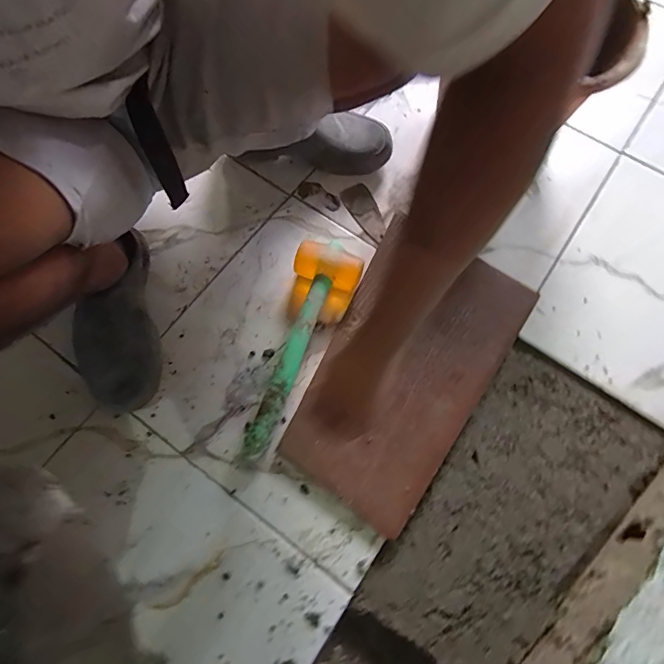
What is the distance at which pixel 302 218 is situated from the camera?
2.165ft

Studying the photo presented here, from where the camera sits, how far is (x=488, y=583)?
0.501 metres

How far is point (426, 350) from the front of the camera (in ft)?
1.871

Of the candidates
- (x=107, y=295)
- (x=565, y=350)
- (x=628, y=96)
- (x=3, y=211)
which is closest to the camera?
(x=3, y=211)

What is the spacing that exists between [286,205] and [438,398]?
0.378 meters

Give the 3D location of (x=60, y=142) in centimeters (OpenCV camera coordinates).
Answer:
(-19.8, -13.8, 30.2)

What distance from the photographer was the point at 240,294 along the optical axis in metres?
0.607

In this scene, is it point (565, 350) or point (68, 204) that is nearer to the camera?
point (68, 204)

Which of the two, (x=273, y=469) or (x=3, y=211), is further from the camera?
(x=273, y=469)

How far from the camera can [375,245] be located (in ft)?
2.109

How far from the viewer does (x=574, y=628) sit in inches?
17.81

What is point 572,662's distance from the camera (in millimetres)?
416

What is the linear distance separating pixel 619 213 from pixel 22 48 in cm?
76.8

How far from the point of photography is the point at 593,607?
459mm

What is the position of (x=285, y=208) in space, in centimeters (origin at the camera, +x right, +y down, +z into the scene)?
(-7.5, -19.8, 66.3)

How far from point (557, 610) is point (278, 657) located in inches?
13.04

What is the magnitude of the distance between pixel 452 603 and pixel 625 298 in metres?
0.490

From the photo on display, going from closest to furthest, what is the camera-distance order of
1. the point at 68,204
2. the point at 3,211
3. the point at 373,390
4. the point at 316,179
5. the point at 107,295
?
the point at 3,211, the point at 68,204, the point at 373,390, the point at 107,295, the point at 316,179

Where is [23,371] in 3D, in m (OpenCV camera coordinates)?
(-0.428, 0.054, 0.576)

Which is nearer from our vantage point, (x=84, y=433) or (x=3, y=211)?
(x=3, y=211)

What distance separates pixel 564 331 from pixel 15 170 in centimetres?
64.2

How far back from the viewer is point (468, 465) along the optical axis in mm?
542
